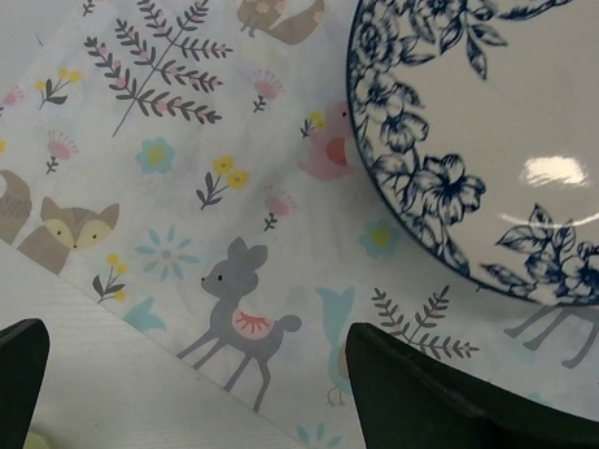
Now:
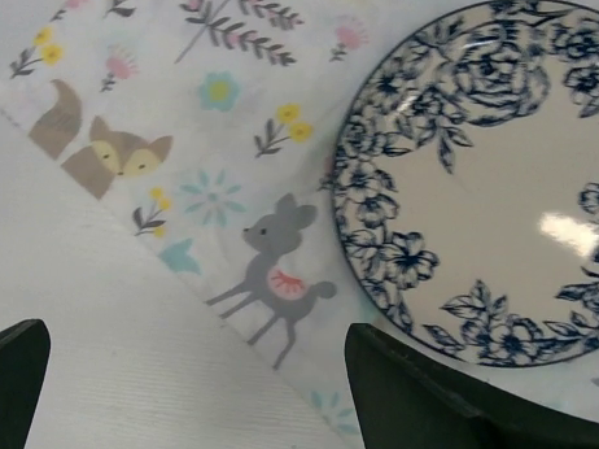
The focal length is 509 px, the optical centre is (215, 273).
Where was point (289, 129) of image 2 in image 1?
[227, 178]
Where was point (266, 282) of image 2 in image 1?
[231, 326]
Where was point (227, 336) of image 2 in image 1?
[203, 386]
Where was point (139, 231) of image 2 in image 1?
[101, 298]
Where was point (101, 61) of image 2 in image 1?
[43, 147]
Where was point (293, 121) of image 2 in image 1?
[229, 171]
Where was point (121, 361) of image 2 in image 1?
[102, 431]
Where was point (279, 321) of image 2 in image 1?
[251, 362]
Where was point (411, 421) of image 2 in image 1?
on the gripper
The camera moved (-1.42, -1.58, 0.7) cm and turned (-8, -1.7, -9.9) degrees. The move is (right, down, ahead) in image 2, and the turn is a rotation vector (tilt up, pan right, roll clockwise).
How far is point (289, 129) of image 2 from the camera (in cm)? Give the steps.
Same point in image 1: (227, 178)
Lens distortion: small
Corrected for the turn = (227, 178) rotated by (8, 1.7, 9.9) degrees = (266, 107)
Parallax in x = 266 - 289 = -23 px
Pixels from centre = 266 - 215 = 51 px
Depth = (focal length * move right - pixels from centre * move ahead) / parallax = (509 * (-1.42) - 51 * 0.7) / (-23) = (-722.78 - 35.7) / (-23) = -758.48 / (-23) = 33.0 cm
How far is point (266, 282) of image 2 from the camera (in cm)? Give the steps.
Same point in image 1: (231, 326)
Lens distortion: small
Corrected for the turn = (231, 326) rotated by (8, 1.7, 9.9) degrees = (243, 258)
Parallax in y = 258 - 282 = -24 px
Pixels from centre = 258 - 273 = -15 px
Depth = (focal length * move down - pixels from centre * move ahead) / parallax = (509 * (-1.58) - (-15) * 0.7) / (-24) = (-804.22 - (-10.5)) / (-24) = -793.72 / (-24) = 33.1 cm
